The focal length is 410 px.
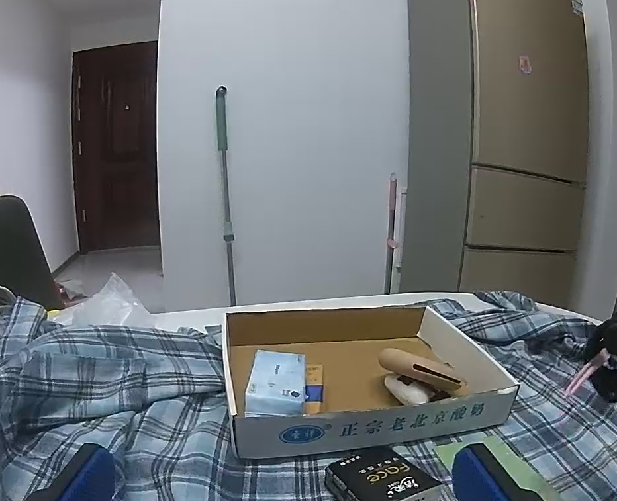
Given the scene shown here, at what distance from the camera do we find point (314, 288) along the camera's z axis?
1.627m

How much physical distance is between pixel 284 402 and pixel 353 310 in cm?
20.2

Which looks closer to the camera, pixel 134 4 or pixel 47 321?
pixel 47 321

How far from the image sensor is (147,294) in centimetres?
277.6

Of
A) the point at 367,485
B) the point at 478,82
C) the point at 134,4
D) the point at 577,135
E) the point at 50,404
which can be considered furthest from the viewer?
the point at 134,4

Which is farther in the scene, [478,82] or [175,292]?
[175,292]

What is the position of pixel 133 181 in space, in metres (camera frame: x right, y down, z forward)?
(-1.727, -0.754, 3.794)

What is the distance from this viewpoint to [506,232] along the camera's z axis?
119.2 centimetres

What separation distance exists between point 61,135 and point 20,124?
926 millimetres

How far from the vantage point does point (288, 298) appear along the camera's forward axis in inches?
63.32

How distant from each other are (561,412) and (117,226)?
419.3 cm

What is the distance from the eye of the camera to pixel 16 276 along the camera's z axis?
782 mm

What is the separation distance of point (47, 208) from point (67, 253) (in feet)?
1.984

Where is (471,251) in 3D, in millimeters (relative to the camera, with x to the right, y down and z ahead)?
(502, -13, 1188)

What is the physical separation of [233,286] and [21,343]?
1.204 metres

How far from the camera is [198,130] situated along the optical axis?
4.603ft

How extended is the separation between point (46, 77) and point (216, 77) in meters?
2.609

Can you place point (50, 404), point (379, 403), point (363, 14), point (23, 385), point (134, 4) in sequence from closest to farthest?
point (23, 385)
point (50, 404)
point (379, 403)
point (363, 14)
point (134, 4)

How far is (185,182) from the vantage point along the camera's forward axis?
56.34 inches

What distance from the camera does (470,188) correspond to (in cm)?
116.3

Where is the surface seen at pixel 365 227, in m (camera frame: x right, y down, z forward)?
(0.228, -0.096, 1.622)

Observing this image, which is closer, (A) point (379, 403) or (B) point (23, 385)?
(B) point (23, 385)

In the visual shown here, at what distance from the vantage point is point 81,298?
2622mm
